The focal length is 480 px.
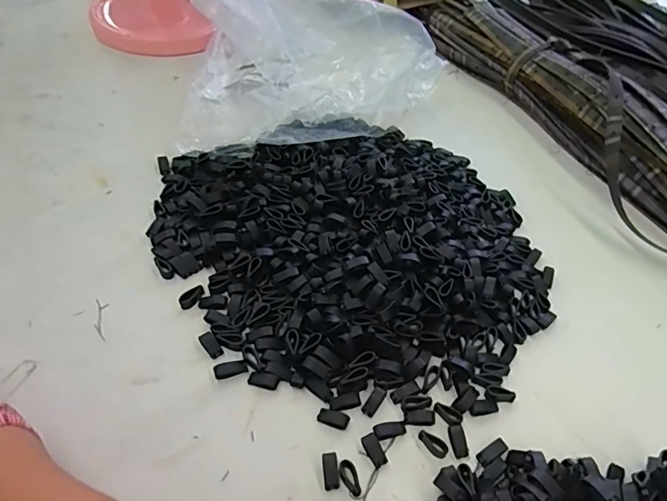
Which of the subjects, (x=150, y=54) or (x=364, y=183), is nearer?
(x=364, y=183)

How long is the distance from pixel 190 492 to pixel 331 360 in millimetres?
127

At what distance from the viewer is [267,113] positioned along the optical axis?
586 millimetres

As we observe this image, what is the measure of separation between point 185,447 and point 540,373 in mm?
278

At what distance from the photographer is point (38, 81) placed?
2.062ft

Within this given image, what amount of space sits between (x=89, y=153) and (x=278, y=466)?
0.408 m

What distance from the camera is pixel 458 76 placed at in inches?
28.68

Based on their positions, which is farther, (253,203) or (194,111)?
(194,111)

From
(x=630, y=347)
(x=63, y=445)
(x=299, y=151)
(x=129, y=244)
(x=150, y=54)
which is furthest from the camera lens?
(x=150, y=54)

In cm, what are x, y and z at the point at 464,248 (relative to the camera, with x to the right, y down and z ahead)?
(13.0, -0.2, 46.5)

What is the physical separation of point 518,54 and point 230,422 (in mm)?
611

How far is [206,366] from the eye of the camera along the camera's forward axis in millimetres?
383

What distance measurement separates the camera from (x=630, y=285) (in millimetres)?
449

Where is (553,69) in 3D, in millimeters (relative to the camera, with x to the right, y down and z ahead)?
(296, -243, 625)

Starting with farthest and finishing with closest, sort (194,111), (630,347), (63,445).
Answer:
1. (194,111)
2. (630,347)
3. (63,445)

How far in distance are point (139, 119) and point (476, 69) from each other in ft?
1.520

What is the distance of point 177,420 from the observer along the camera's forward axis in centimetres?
35.4

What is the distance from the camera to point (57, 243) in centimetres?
47.8

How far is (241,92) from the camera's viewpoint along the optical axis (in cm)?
64.5

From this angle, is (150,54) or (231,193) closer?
(231,193)

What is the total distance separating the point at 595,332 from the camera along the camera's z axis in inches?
16.07

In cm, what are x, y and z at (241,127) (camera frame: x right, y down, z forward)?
(-10.0, -13.8, 57.6)

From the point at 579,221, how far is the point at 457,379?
26.1cm
